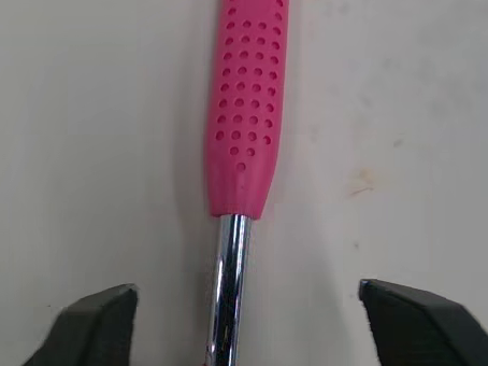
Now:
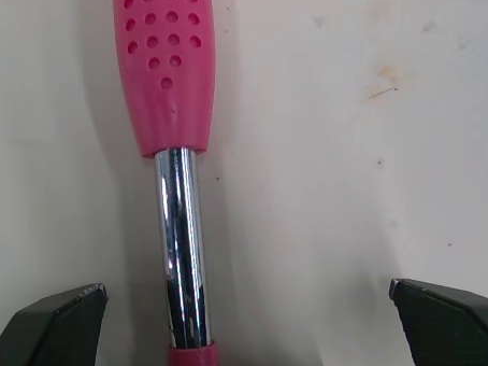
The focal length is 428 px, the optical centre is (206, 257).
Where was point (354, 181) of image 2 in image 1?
[335, 261]
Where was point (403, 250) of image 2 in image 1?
hidden
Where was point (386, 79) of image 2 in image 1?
[363, 181]
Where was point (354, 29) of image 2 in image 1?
[339, 142]
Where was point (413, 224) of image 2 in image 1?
hidden
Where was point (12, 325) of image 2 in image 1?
on the gripper
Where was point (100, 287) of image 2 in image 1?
on the gripper
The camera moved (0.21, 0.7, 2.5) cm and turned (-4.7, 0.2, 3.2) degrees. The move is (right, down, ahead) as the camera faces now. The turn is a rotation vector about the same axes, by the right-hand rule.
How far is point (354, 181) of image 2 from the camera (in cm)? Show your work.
Same point in image 1: (335, 261)
Lens distortion: small
Without the rotation = (335, 261) rotated by (4.7, -0.2, -3.2) degrees = (333, 219)
Disparity in y = 219 − 181 = 38 px
Pixels from centre = 219 − 257 = -38 px
Depth = (focal length × move down − pixels from centre × move ahead) / disparity = (428 × 0.7 − (-38) × 2.5) / 38 = (299.6 − (-95)) / 38 = 394.6 / 38 = 10.4 cm
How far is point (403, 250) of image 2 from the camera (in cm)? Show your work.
Same point in image 1: hidden, so can't triangulate
Depth by eye ≈ 10.3 cm
